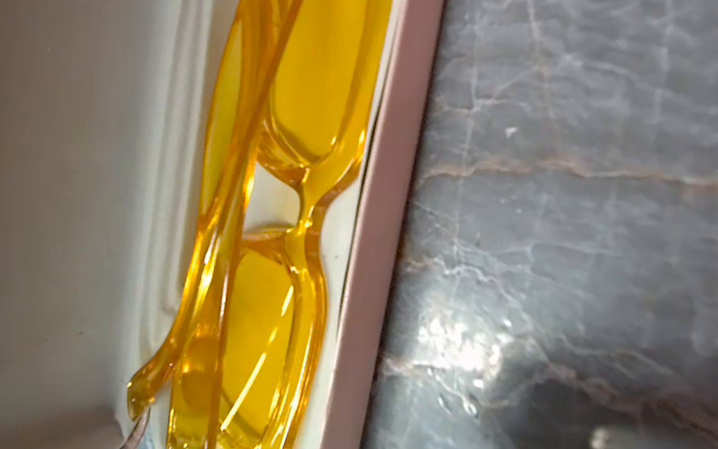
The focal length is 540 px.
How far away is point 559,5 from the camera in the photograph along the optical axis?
0.10 m

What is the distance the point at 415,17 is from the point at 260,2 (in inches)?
1.68

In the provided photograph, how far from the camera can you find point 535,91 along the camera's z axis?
0.346 feet

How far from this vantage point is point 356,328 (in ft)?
0.41

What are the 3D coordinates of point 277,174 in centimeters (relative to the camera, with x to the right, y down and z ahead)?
(-2.0, -1.2, 14.0)

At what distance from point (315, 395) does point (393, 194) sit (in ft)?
0.17

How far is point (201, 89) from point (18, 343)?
0.07 metres

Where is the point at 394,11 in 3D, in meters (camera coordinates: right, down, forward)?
(0.008, -0.042, 0.113)

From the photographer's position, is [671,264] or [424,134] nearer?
[671,264]

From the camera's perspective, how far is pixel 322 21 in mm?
128

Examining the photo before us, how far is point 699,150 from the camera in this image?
8.8 cm

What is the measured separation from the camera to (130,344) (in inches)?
6.25

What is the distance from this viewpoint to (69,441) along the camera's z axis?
15.1 cm

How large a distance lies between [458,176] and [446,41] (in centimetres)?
2.8

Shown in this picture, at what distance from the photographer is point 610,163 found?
0.10 m

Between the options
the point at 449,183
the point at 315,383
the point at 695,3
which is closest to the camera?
the point at 695,3

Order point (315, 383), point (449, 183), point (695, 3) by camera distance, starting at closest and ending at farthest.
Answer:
1. point (695, 3)
2. point (449, 183)
3. point (315, 383)

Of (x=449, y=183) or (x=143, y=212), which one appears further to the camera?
(x=143, y=212)

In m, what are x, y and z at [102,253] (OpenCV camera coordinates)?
(-0.067, 0.007, 0.147)

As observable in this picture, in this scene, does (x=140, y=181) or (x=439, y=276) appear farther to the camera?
(x=140, y=181)

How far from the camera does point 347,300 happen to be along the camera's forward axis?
122 millimetres

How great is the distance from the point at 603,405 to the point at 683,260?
0.097 ft

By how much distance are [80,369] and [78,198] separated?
0.04m
